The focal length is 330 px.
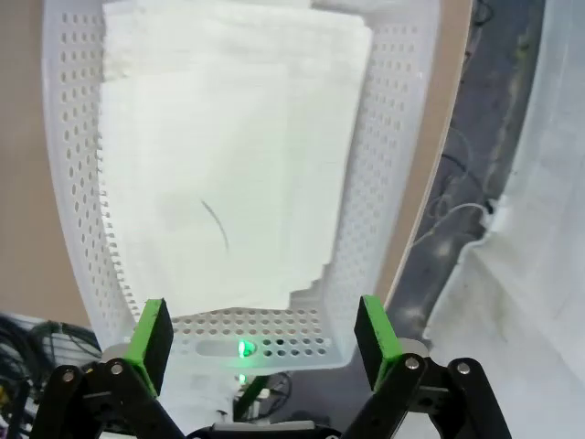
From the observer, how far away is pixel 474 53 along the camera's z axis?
100.8 cm

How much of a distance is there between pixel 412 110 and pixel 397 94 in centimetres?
2.0

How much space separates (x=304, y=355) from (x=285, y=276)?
0.074 m

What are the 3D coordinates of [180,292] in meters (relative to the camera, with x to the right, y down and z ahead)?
(-0.100, 0.058, 0.280)

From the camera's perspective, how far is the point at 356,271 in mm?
252

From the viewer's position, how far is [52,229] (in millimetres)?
251

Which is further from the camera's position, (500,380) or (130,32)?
(500,380)

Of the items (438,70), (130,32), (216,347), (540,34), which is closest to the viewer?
(130,32)

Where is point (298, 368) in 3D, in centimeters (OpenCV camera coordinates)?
(0.4, 12.0, 26.6)

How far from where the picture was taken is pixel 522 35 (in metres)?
0.965

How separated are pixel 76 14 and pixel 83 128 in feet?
0.247

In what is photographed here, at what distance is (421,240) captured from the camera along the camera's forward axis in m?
1.453

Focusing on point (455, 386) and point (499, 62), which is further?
point (499, 62)

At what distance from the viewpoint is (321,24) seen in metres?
0.200

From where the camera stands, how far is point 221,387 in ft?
1.320

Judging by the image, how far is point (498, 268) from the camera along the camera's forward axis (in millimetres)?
1241

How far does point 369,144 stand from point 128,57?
0.580 ft

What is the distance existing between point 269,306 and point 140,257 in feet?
0.431

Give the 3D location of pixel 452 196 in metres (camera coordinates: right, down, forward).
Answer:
(0.684, -0.133, 1.319)

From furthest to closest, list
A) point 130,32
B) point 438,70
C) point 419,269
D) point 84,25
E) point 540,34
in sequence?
point 419,269 → point 540,34 → point 438,70 → point 130,32 → point 84,25

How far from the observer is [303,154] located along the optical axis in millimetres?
248

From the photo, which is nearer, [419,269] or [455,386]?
[455,386]

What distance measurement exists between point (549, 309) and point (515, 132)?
0.753m
